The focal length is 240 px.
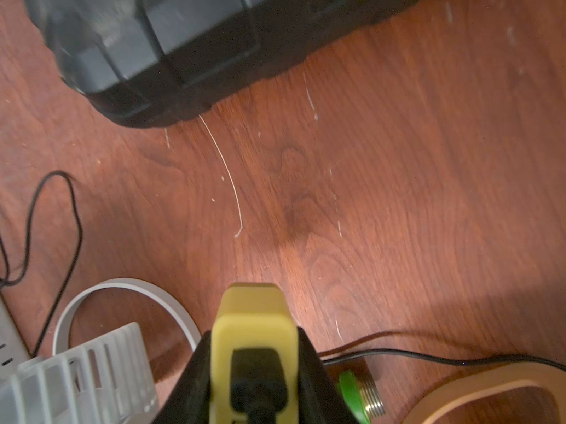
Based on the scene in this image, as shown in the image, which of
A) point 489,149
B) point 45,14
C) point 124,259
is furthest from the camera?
point 124,259

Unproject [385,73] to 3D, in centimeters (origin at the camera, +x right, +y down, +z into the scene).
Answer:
(6.0, -7.8, 15.0)

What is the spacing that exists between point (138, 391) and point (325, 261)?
129mm

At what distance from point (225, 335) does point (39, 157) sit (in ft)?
0.72

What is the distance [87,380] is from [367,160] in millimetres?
183

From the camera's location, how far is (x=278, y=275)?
164 mm

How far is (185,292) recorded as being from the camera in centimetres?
17.1

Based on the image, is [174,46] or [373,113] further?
[373,113]

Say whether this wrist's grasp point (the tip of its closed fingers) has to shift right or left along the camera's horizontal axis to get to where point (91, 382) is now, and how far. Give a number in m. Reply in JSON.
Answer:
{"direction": "left", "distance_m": 0.079}

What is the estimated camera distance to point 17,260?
0.18m

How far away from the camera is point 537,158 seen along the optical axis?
0.15 m

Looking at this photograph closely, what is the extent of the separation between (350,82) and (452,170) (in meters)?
0.08

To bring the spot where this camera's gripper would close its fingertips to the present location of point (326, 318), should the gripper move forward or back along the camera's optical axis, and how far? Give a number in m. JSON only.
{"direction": "forward", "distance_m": 0.069}

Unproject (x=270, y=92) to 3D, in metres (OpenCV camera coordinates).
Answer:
(-0.009, -0.073, 0.155)

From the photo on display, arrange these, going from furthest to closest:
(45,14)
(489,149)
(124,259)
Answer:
(124,259) > (489,149) > (45,14)

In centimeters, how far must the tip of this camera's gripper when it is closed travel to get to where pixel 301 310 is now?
7.4

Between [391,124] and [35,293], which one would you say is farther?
[35,293]

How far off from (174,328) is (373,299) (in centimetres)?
14.4

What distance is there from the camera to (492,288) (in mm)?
155

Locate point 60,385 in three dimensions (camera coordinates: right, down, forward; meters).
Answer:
(-0.094, 0.069, 0.091)

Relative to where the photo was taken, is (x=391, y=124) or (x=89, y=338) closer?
(x=391, y=124)

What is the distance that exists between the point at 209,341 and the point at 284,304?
0.099ft

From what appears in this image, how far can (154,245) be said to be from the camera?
0.17 m

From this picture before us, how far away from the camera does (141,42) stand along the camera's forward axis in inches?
3.52

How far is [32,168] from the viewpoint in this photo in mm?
174

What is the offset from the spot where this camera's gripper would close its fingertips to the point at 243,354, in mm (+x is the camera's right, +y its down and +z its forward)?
(-3, -10, -24)

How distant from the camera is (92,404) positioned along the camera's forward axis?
0.326 feet
